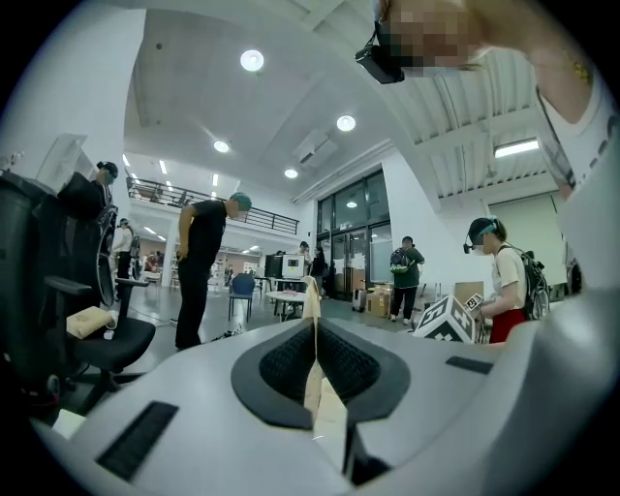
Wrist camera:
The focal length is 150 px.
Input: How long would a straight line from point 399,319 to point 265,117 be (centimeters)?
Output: The distance is about 674 centimetres.
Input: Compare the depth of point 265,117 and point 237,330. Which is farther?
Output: Point 265,117 lies farther out.
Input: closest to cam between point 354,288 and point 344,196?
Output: point 354,288
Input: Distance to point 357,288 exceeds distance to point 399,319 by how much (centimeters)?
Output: Just about 187 centimetres.
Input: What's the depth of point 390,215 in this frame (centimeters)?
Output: Its depth is about 360 centimetres.
